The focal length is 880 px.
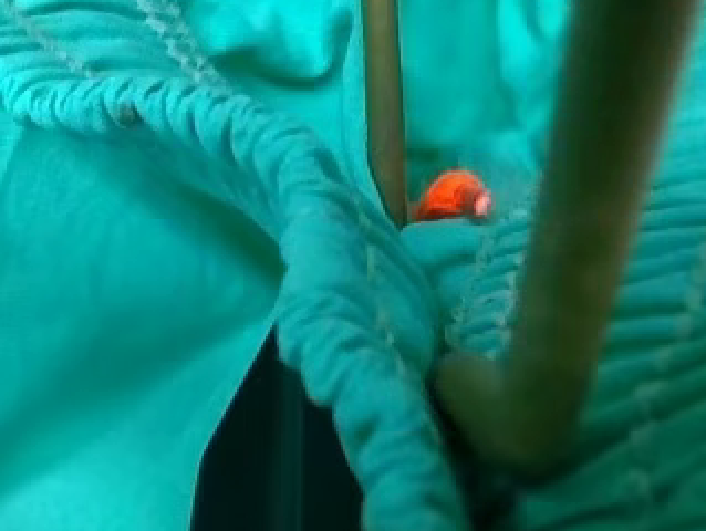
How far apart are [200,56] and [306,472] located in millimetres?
53

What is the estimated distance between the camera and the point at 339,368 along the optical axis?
6.3 cm

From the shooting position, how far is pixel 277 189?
0.225 ft

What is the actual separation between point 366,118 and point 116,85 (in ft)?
0.096

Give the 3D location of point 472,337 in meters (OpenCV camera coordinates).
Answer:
(0.009, 0.006, 0.072)

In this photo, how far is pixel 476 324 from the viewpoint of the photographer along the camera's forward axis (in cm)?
7.3

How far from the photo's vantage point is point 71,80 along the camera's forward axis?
8.3cm

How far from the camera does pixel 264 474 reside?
6.3cm

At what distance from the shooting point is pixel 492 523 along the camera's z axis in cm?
6.5

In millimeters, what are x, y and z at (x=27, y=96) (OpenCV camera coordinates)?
(-32, -17, 82)

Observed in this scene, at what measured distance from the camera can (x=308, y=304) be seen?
0.210 ft

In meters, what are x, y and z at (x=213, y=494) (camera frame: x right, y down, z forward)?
(-0.010, 0.016, 0.064)

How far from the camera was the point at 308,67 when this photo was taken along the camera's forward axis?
0.098 m

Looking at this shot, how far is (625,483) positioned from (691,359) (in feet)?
0.037

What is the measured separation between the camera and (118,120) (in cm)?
7.7
